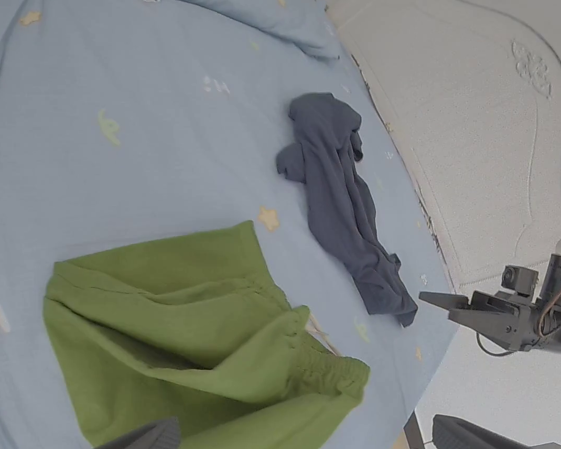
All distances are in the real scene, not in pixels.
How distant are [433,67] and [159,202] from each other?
3.426ft

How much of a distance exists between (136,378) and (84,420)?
5.4 centimetres

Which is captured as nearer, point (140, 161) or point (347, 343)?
point (140, 161)

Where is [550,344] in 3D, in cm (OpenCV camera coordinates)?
(32.7, 12.7, 21.2)

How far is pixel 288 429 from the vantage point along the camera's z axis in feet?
0.57

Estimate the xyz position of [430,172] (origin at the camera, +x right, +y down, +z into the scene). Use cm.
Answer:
(53.0, -20.7, 90.7)

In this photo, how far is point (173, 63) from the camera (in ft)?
1.28

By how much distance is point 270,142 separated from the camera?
457mm

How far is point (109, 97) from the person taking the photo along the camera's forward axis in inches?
11.77

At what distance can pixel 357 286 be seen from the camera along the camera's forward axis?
448 mm

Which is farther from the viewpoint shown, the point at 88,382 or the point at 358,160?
the point at 358,160

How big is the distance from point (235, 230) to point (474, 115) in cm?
92.3

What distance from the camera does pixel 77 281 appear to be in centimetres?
18.0

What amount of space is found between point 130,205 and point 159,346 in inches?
5.97

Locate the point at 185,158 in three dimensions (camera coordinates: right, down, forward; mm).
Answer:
(-116, -84, 334)

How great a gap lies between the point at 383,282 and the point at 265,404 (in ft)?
0.99

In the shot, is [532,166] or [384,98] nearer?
[532,166]

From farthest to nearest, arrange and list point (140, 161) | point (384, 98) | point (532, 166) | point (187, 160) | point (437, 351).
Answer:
point (384, 98) > point (532, 166) > point (437, 351) > point (187, 160) > point (140, 161)

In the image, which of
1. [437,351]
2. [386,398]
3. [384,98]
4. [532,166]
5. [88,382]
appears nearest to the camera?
[88,382]

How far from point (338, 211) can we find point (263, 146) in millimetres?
162

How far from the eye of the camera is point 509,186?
714 mm

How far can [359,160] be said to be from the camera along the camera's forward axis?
60.9 centimetres

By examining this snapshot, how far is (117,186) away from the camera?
0.26m
